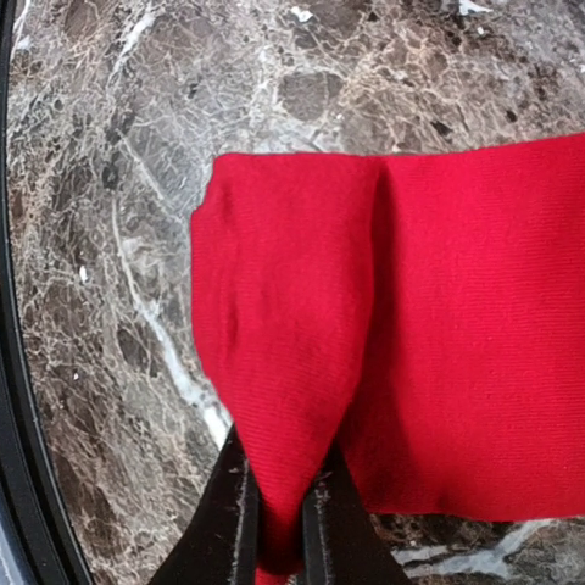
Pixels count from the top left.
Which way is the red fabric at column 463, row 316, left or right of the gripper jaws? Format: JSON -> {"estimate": "right"}
